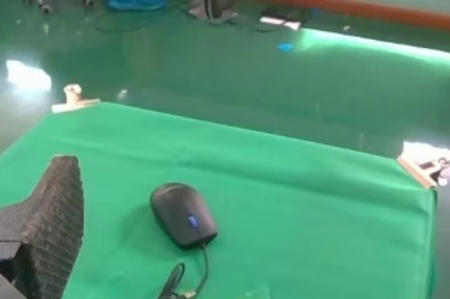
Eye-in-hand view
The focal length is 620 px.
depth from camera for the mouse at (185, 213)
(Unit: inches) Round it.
28 in.
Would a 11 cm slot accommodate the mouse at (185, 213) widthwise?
Yes.
